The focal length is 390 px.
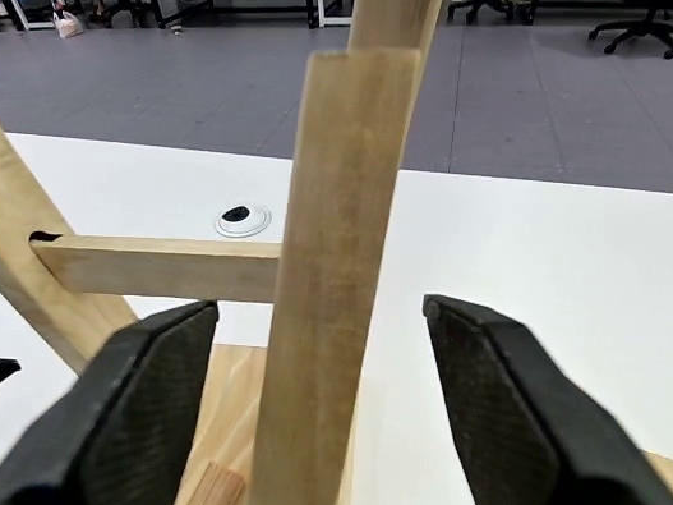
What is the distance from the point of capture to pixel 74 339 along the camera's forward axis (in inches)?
6.04

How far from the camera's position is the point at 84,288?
14.7 centimetres

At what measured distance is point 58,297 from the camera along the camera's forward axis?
0.148 metres

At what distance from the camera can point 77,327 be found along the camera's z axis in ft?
0.507

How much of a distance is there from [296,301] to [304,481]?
4.4cm

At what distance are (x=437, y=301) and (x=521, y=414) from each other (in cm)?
4.1

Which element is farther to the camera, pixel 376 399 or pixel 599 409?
pixel 376 399

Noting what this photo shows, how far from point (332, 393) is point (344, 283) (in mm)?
25

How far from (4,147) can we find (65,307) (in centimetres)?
6.2

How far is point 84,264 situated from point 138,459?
102 mm

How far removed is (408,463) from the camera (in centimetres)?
20.5

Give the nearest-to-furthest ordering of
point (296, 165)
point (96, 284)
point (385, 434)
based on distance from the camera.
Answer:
point (296, 165)
point (96, 284)
point (385, 434)

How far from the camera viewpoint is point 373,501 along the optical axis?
0.641ft

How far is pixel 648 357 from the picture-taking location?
0.248 meters

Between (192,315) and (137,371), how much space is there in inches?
1.06

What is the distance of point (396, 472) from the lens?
0.666 feet

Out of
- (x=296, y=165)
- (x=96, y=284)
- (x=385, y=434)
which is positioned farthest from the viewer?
(x=385, y=434)

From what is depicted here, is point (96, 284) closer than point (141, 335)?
No

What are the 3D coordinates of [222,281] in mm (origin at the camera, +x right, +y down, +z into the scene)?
(-40, 10, 134)

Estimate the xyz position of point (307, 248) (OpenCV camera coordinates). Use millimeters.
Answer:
(-6, -1, 80)

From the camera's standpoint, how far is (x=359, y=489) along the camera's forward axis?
19.9cm

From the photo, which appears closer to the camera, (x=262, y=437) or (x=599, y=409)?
(x=599, y=409)

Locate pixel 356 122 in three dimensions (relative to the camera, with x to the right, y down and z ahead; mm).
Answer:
(4, -25, 74)
